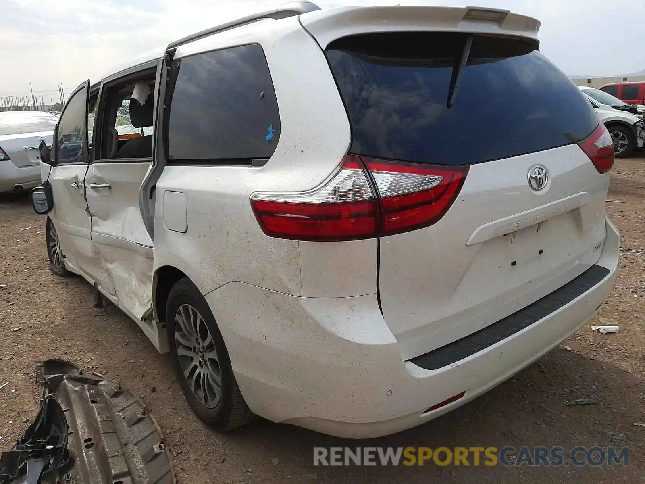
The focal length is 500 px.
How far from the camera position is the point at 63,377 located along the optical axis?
2.85m

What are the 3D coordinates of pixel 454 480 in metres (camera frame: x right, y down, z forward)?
(0.57, 1.02, 2.13)

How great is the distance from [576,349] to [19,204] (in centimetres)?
965

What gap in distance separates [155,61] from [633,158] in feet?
40.3

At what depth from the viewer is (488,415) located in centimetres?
254

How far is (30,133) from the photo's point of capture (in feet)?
30.1

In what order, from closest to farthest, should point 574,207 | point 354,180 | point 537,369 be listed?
point 354,180 → point 574,207 → point 537,369

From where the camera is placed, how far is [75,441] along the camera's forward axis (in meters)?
2.33

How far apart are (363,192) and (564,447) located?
160 cm

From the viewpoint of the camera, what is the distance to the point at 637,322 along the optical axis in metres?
3.38

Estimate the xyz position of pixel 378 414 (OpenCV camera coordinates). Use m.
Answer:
(0.19, 0.60, 1.72)

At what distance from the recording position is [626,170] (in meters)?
10.1

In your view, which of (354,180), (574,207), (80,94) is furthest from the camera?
(80,94)

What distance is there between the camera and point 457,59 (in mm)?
1974

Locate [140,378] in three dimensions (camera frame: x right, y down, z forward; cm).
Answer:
(-114, 85, 312)

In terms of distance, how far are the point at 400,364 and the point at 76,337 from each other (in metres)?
2.95

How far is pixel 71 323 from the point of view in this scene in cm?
401

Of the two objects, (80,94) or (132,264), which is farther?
(80,94)

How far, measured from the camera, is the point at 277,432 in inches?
98.2

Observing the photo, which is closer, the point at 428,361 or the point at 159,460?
the point at 428,361

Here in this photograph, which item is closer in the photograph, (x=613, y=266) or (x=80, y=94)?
(x=613, y=266)

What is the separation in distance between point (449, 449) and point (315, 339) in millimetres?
1073

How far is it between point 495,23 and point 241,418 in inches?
81.9
